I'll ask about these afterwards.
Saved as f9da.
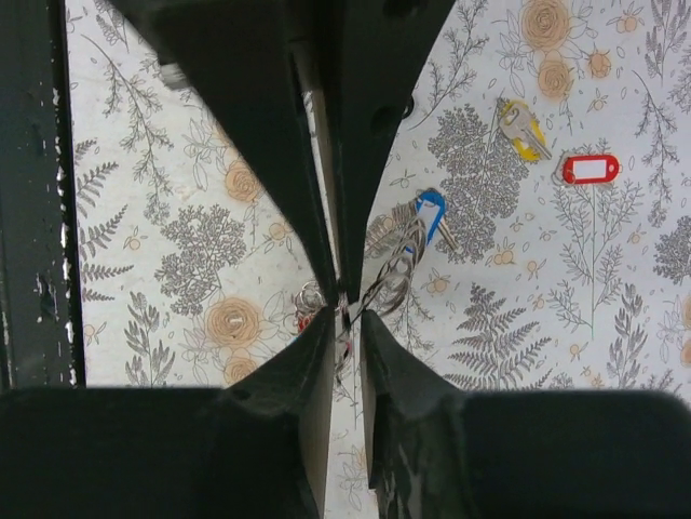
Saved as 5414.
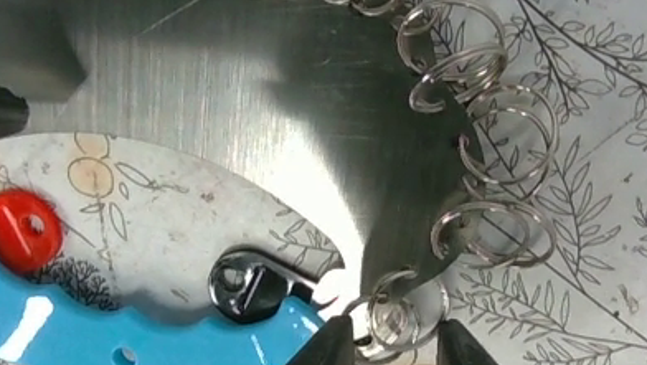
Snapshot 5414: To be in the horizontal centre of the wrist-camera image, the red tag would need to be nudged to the right.
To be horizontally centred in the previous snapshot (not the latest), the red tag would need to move left.
